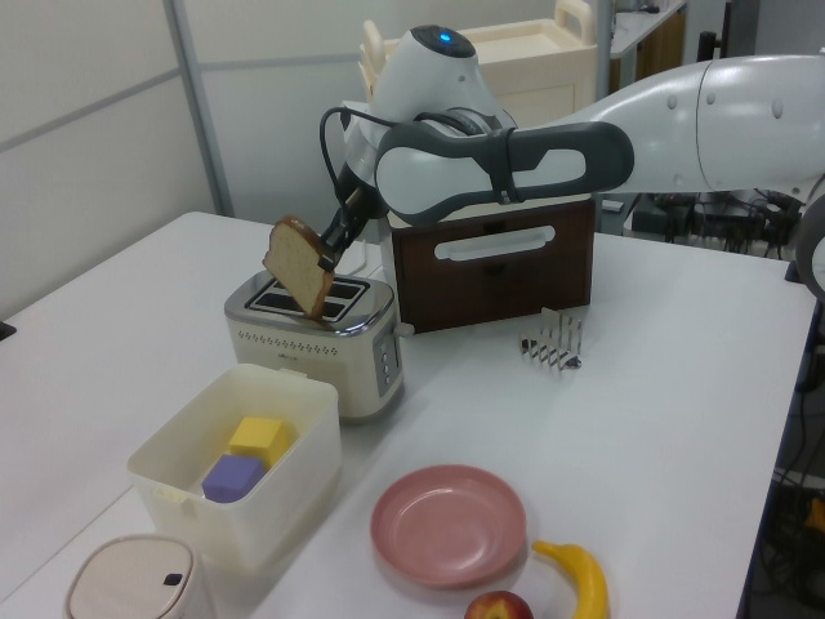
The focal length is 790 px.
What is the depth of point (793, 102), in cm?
59.4
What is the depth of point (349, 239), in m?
0.988
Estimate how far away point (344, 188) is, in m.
0.927
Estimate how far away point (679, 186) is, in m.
0.677
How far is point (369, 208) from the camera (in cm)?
92.9
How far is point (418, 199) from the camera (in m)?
0.748
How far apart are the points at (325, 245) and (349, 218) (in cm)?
4.6
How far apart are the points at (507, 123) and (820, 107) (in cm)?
31.2
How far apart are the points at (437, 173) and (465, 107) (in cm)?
11.6
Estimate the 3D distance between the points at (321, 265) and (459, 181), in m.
0.355
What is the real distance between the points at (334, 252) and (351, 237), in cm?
4.1
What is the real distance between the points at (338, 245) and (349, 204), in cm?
5.2
